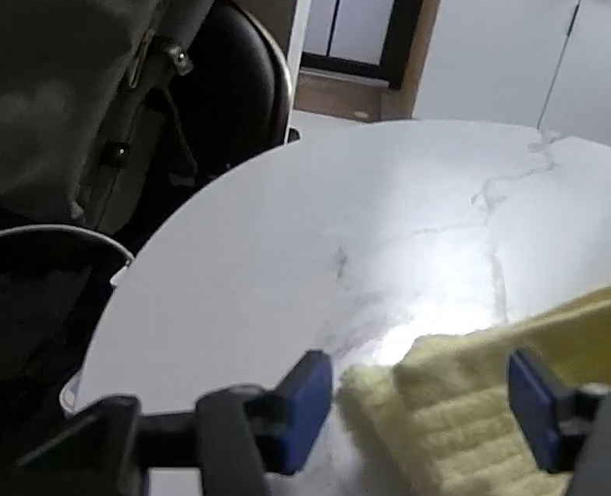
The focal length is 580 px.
How far back from the lens is the spot at <456, 278>, in mm? Number only.
263
Quick one: the spot at <262, 7> or the spot at <133, 178>, which is farther out from the camera?
spot at <262, 7>
More than 730 mm between the camera and the spot at <0, 429>? (yes/no)
no
Please tell me the depth of the spot at <278, 341> as seen from the camera. I need it in mm. Number only.
216
Between the spot at <204, 384> and the spot at <51, 238>, what's the distance, in mm? Number only.
376
Nearer to camera: the spot at <204, 384>, or the spot at <51, 238>?
spot at <204, 384>
